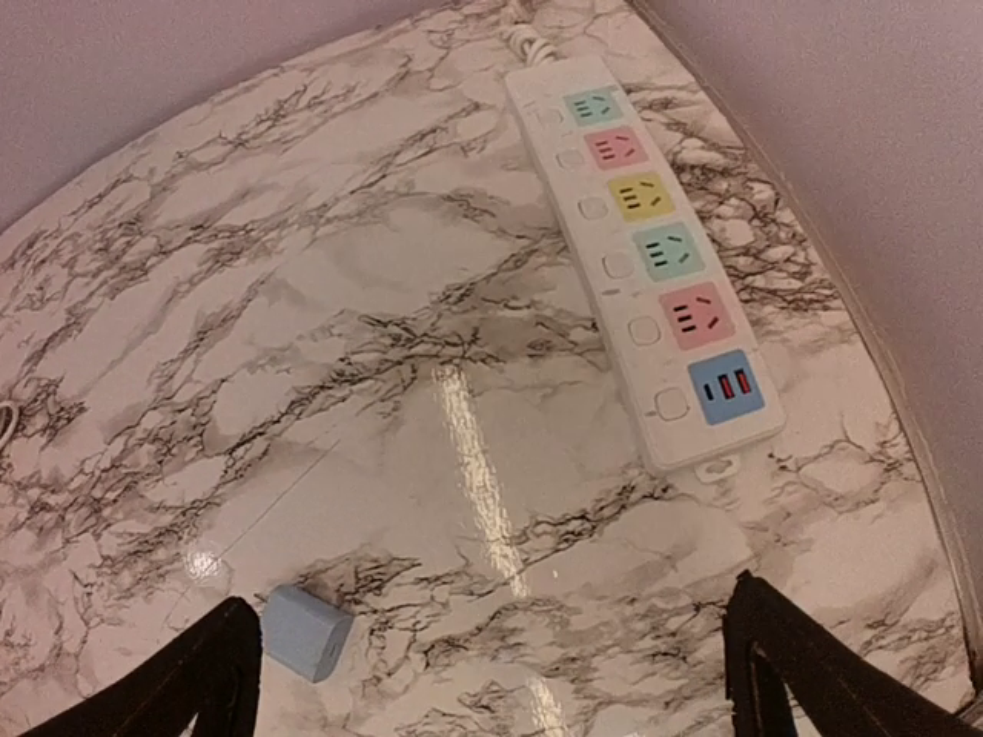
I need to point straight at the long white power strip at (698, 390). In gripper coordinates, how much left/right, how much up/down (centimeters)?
11.0 centimeters to the right, 3.5 centimeters down

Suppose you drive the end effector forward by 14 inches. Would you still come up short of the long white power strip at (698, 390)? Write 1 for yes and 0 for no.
0

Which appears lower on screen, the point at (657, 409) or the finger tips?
the finger tips

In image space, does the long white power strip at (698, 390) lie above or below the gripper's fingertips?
above

